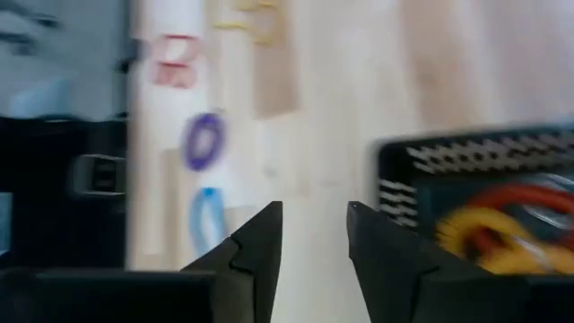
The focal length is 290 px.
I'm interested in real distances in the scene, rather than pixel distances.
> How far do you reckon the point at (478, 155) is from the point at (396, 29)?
11.6 cm
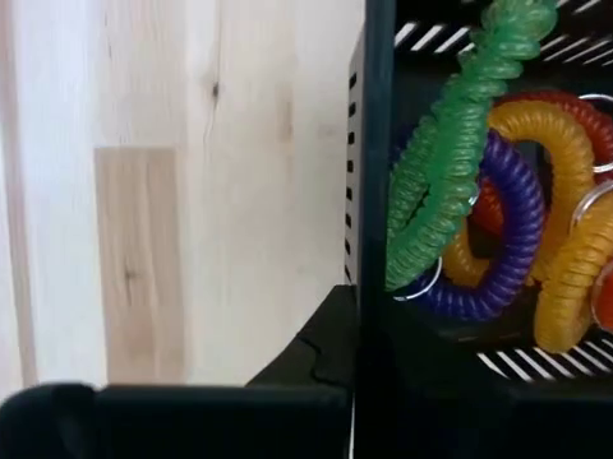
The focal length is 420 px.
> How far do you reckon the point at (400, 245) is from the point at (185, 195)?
10.3 cm
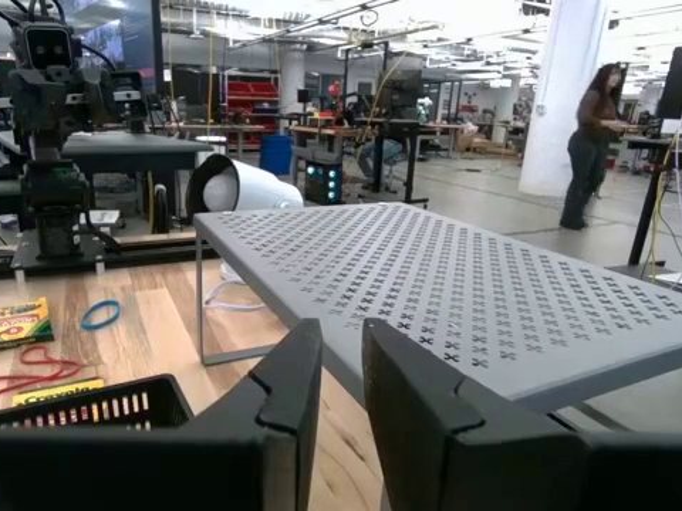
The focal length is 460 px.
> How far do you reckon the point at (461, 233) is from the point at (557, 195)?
429.8 cm
